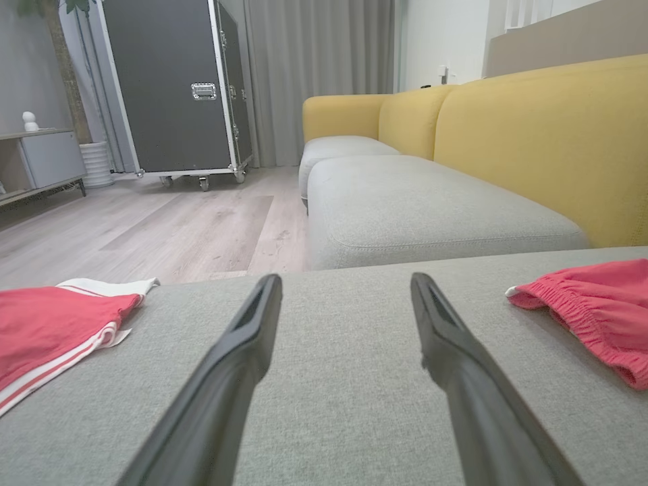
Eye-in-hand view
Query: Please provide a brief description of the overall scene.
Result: The photo shows an indoor living space with a sofa that has grey seats and a yellow back, with red fabric items lying on a grey upholstered surface in the foreground. Two dark gripper fingers extend into view from the bottom. In the background are a large dark case on casters, grey curtains, a potted plant and a low cabinet.
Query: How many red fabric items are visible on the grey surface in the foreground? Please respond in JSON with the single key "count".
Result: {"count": 2}
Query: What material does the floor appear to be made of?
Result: Wood or wood-effect planks
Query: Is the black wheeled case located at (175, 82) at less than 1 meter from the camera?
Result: No
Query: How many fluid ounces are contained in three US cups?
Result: Three US cups contain 24 US fluid ounces.
